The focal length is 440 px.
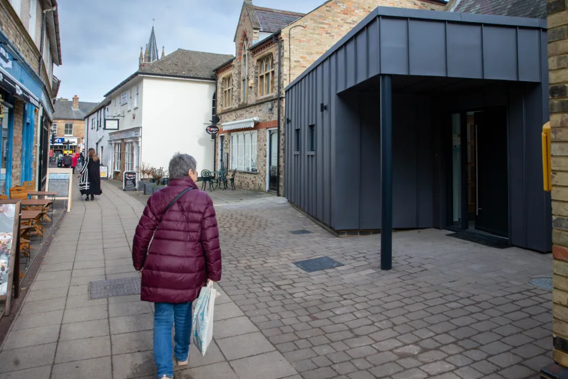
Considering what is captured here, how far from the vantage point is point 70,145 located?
193ft

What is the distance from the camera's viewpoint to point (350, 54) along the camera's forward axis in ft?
26.4

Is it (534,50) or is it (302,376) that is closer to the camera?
(302,376)

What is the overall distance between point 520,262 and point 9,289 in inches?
262

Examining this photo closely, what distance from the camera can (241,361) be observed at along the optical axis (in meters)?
3.64

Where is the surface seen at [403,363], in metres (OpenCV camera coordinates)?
(0.98, 1.43, 3.57)

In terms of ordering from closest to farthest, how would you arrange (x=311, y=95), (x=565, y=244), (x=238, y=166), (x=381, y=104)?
(x=565, y=244) → (x=381, y=104) → (x=311, y=95) → (x=238, y=166)

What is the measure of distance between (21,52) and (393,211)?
9.24m

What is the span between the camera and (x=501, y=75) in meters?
6.94

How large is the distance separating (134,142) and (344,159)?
1993cm

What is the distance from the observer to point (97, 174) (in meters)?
16.0

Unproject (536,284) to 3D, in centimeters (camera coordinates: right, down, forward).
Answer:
(315, 118, 540)

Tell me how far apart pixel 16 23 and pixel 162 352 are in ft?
30.2

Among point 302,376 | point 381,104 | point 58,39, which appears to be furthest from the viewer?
point 58,39

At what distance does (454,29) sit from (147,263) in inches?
238

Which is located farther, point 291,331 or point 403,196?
point 403,196

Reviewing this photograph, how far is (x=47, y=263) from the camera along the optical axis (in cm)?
675

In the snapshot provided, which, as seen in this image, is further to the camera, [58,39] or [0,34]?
[58,39]

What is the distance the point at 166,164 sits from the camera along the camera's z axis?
1003 inches

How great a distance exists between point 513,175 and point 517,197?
0.39 meters

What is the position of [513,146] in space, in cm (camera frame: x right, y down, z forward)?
(395, -74, 745)

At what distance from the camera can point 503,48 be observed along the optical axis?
6.99m

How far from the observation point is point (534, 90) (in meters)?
7.12
